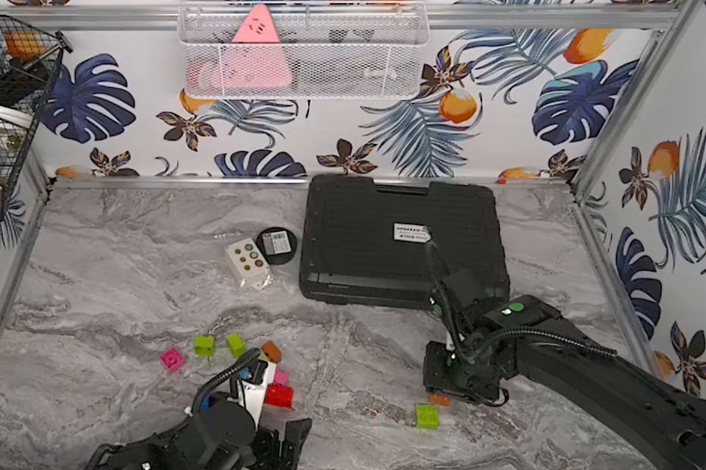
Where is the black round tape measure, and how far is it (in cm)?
(277, 244), 110.8 cm
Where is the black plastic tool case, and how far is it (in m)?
(445, 241), 1.049 m
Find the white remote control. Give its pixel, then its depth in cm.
(247, 259), 106.3 cm
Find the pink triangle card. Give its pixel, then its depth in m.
(256, 57), 0.925 m
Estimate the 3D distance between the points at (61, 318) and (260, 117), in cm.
54.5
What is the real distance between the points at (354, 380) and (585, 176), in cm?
70.9
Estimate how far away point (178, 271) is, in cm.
109.6
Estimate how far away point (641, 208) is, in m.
1.08
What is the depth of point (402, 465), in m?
0.86
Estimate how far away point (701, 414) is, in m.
0.47
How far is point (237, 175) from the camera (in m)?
1.29
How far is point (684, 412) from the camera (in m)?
0.47
